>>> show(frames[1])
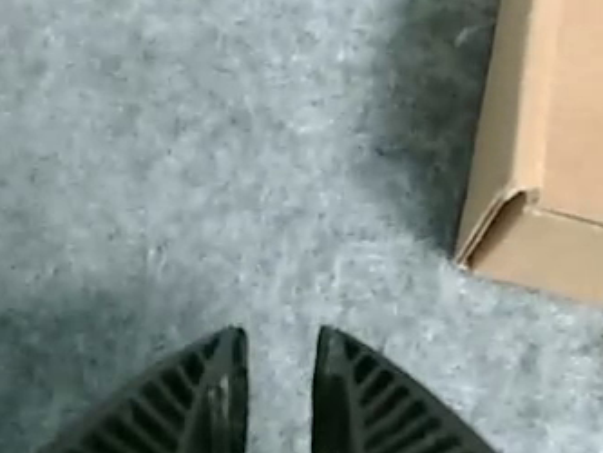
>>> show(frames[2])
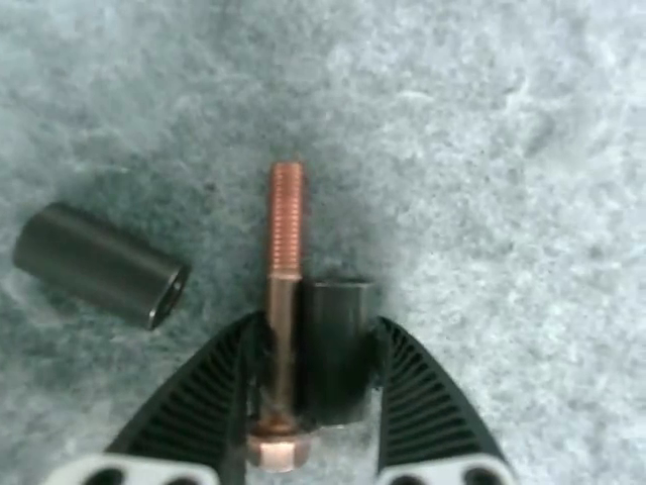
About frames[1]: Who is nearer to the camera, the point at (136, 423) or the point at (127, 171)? Should be the point at (136, 423).
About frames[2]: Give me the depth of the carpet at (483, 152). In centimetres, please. Approximately 12.7 cm.
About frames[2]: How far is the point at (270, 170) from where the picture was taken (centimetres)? I'd say 12.0 cm.
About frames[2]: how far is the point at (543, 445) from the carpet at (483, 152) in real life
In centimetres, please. Straight line: 8.3 cm.
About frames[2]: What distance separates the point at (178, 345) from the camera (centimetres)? About 11.7 cm from the camera.
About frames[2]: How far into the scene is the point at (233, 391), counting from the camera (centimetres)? 9.2 cm from the camera.
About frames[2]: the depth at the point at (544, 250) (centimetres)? Approximately 12.9 cm.
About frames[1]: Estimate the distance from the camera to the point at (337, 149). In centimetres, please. It's 17.7 cm away.
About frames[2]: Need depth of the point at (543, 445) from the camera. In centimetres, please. Estimated at 12.7 cm.
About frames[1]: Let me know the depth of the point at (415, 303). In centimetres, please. About 16.6 cm.
